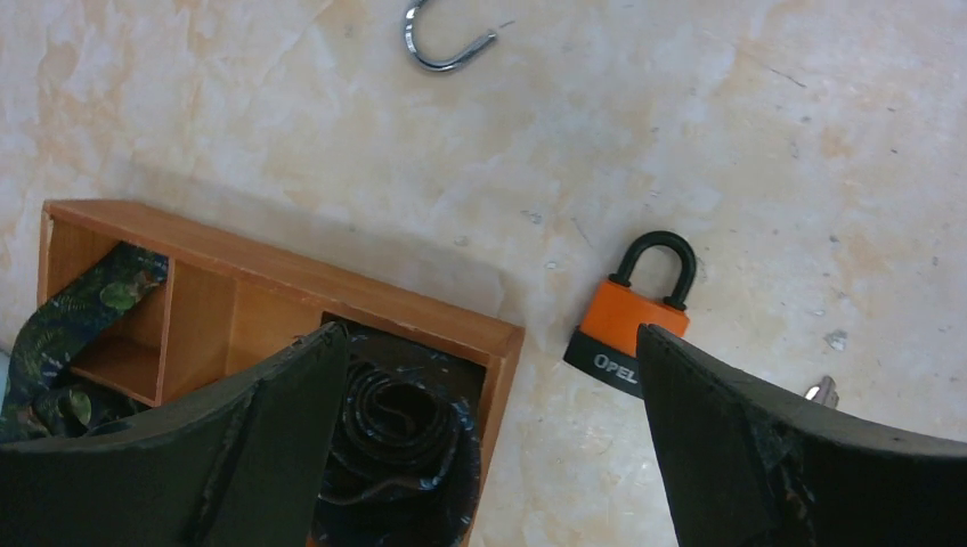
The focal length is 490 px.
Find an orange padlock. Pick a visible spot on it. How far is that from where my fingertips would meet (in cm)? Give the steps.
Where the fingertips would meet: pixel (491, 337), depth ~ 14.9 cm
Orange padlock: pixel (599, 353), depth ~ 21.9 cm
Ahead = object depth - fingertip depth = 21.9 - 14.9 = 7.0 cm
Right of the fingertips ~ 4.8 cm
Down from the fingertips ~ 1.6 cm
Total distance = sqrt(ahead**2 + right**2 + down**2) = sqrt(7.0**2 + 4.8**2 + 1.6**2) = 8.6 cm
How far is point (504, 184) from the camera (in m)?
0.24
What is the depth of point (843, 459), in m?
0.06
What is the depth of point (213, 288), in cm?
27.0
